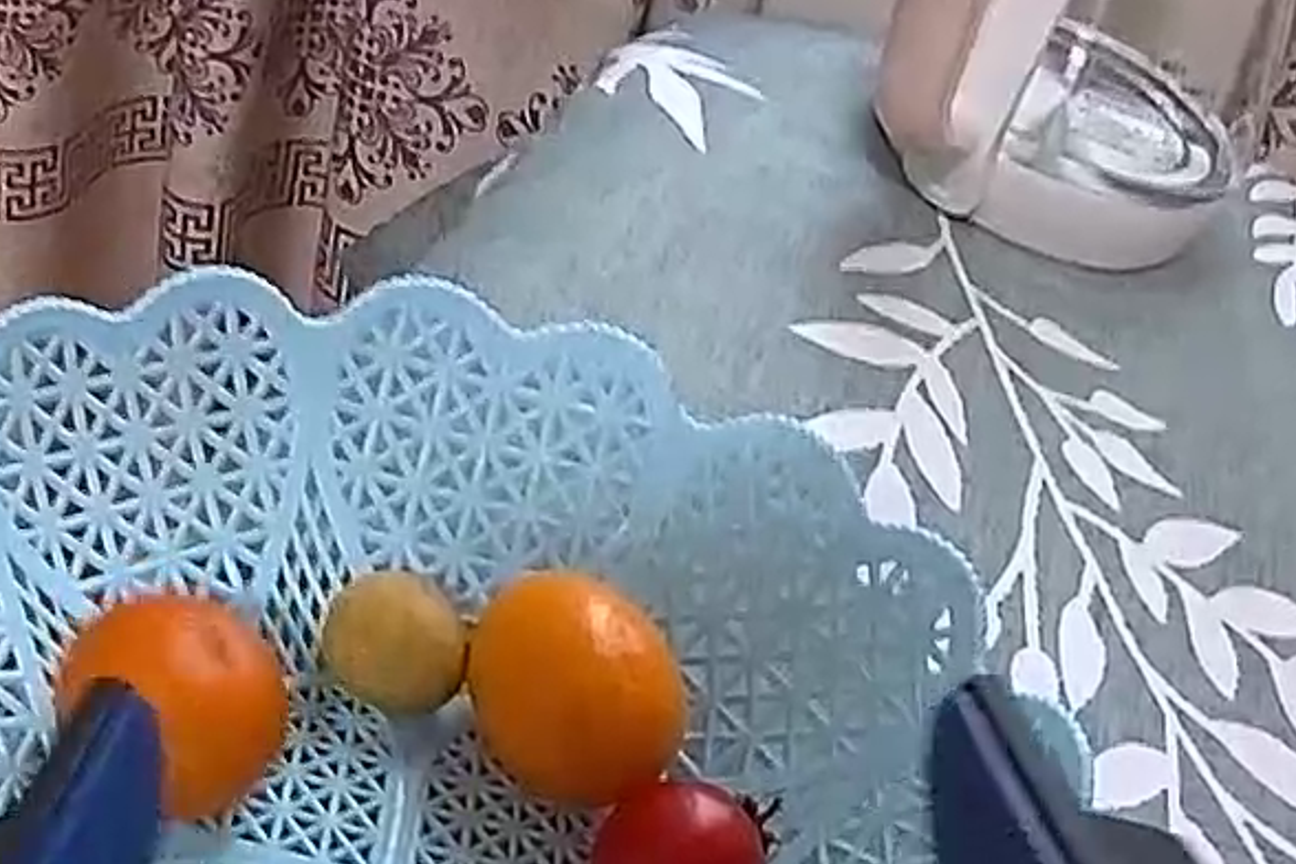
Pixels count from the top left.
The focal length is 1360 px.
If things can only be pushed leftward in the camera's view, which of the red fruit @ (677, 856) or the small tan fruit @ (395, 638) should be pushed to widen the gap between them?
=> the small tan fruit
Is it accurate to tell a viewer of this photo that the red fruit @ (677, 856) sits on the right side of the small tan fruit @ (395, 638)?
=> yes
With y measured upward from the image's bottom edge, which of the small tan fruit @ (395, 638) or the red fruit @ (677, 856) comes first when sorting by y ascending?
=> the red fruit
